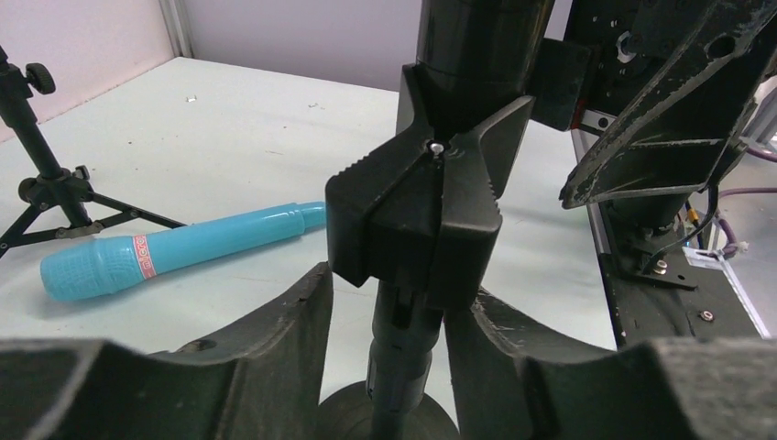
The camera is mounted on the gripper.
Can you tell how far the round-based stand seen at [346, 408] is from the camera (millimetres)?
around 255 mm
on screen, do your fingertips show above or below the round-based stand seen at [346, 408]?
above
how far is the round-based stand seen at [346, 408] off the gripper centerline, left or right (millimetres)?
left by 27 mm
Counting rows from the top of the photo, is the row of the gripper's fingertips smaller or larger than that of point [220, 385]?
smaller
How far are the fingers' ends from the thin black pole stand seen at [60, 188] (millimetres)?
around 326 mm
